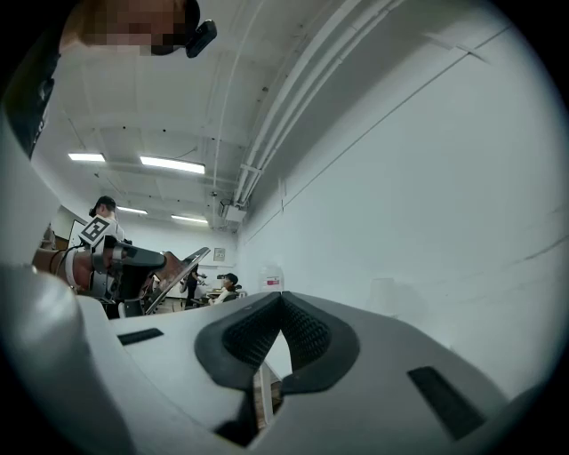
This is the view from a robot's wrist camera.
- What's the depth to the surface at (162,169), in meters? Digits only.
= 2.72
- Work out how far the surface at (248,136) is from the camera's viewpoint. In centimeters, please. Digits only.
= 236
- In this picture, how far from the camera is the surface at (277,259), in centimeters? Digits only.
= 197
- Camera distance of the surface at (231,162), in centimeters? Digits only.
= 298
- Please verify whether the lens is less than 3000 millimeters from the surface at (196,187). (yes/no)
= No.
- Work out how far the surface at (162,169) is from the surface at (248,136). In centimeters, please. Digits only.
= 258
